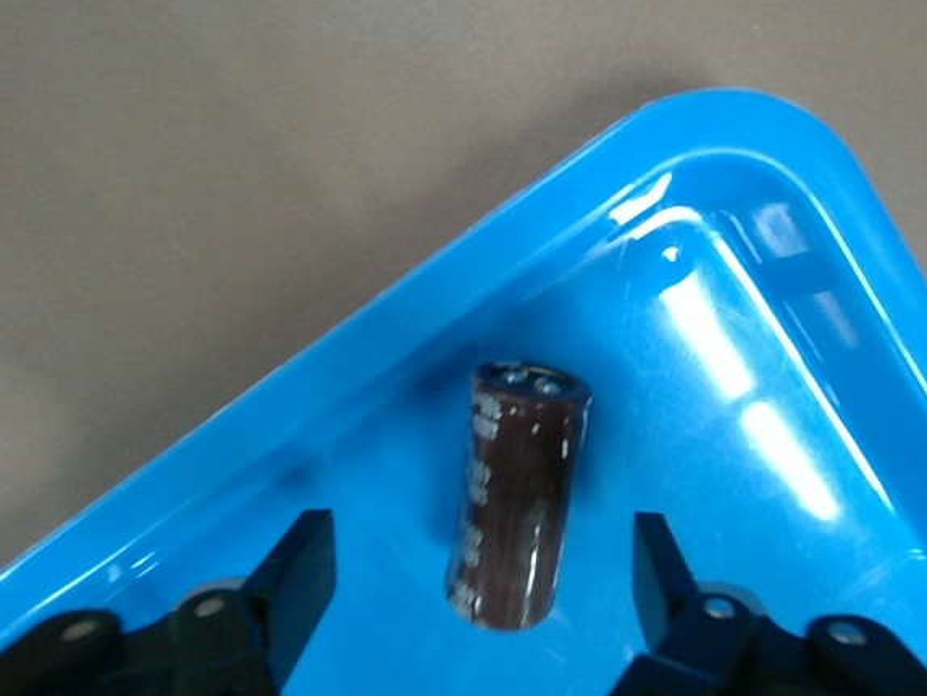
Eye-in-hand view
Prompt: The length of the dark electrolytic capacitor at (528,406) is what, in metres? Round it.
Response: 0.06

